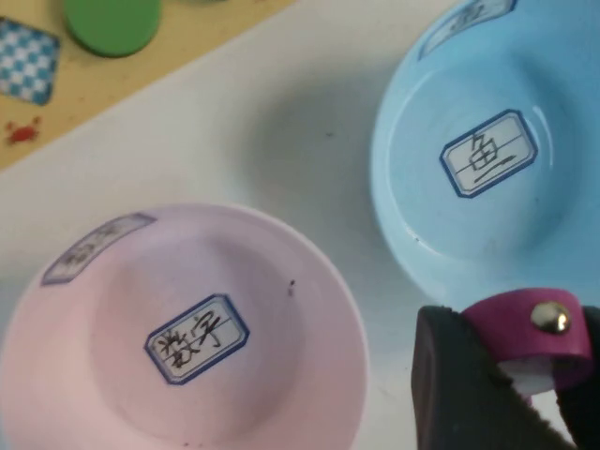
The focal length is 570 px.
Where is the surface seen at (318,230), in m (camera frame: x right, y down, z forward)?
(0.007, 0.000, 0.231)

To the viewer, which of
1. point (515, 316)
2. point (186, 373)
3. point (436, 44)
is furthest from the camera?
point (186, 373)

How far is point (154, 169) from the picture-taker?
22.3 centimetres

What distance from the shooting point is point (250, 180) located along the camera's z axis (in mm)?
227

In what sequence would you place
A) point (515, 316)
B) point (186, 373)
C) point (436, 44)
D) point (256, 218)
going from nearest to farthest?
point (515, 316) < point (256, 218) < point (436, 44) < point (186, 373)

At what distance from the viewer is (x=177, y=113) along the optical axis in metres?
0.222

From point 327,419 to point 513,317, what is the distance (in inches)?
5.10

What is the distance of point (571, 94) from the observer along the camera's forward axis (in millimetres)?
229

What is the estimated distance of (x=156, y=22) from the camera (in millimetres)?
211

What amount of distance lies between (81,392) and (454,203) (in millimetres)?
163

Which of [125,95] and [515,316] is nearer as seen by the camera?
[515,316]

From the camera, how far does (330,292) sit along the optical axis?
0.676 feet

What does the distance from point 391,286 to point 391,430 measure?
0.062 m

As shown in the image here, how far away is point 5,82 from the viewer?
8.42 inches

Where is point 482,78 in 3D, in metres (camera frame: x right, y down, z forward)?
(0.072, -0.061, 0.230)

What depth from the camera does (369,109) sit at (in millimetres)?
229

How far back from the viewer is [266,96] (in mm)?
225

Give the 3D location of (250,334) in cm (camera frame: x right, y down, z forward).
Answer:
(-2.1, 4.2, 23.2)

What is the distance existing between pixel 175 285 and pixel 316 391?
7.0 cm

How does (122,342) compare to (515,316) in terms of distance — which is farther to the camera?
(122,342)

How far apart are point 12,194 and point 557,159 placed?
8.50 inches

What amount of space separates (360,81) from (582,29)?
0.082m
